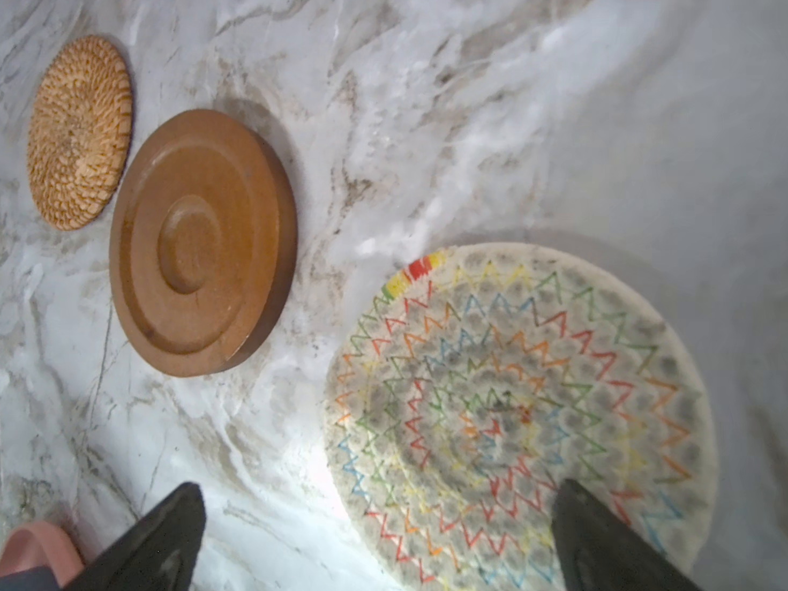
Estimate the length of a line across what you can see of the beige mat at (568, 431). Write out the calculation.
Real span ≈ 10.2 cm
Opposite edges: (325, 431), (712, 431)
Span in the image = 712 - 325 = 387 px
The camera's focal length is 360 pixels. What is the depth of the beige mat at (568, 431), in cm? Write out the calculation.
Depth = focal length × real span / span in the image = 360 × 10.2 / 387 = 9.5 cm
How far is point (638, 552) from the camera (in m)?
0.068
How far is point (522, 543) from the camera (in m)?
0.098
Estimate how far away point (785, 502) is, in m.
0.082
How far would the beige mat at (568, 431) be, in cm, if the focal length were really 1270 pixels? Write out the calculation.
Depth = focal length × real span / span in the image = 1270 × 10.2 / 387 = 33.5 cm
